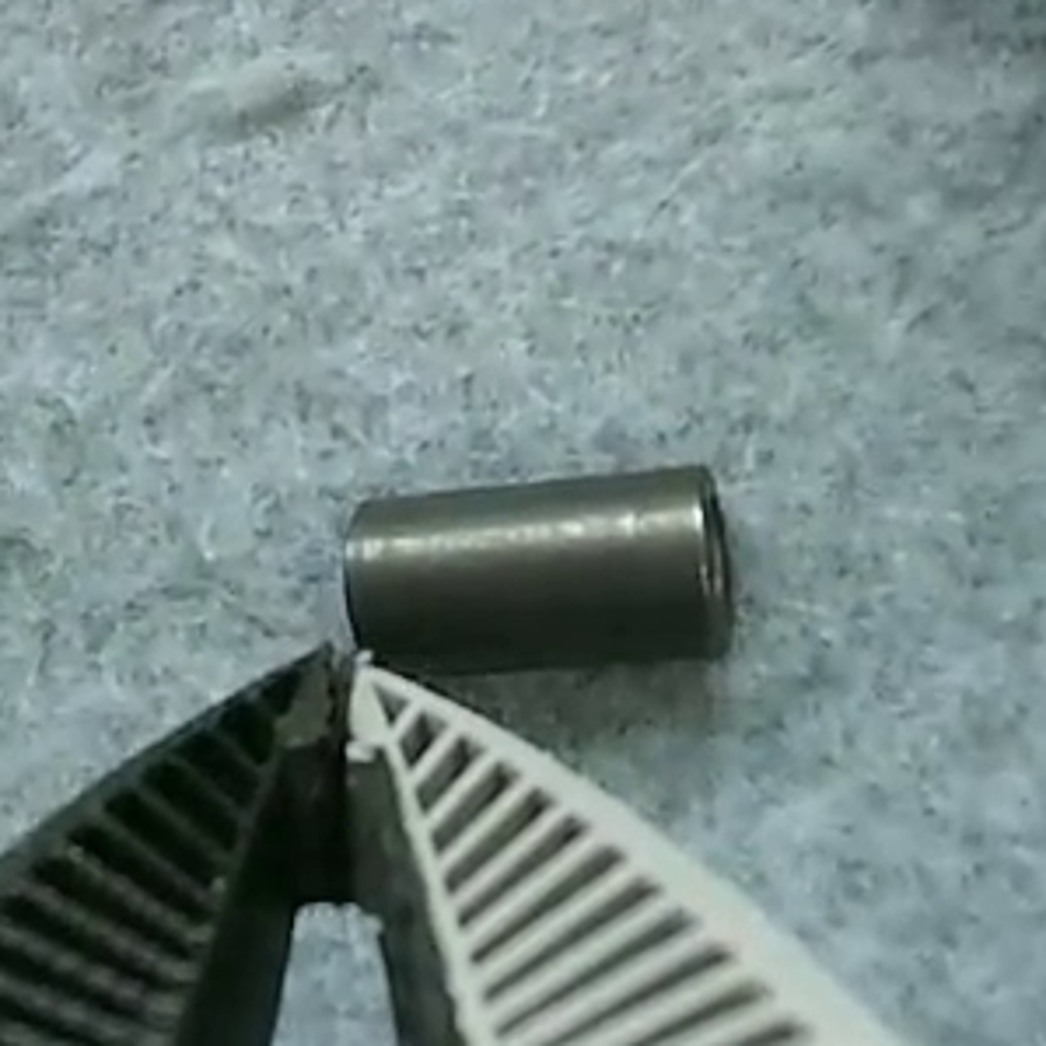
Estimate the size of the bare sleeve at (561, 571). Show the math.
Real span ≈ 3.5 cm
Endpoints: (344, 585), (728, 561)
Span in the image = √((728 - 344)² + (585 - 561)²) = 385 px
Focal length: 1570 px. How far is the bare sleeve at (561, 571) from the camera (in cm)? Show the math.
Depth = focal length · real span / span in the image = 1570 · 3.5 / 385 = 14.3 cm
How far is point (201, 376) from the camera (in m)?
0.174
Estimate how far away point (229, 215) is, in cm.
17.7
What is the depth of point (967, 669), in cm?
14.3
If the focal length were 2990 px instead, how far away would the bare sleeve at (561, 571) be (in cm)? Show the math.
Depth = focal length · real span / span in the image = 2990 · 3.5 / 385 = 27.2 cm
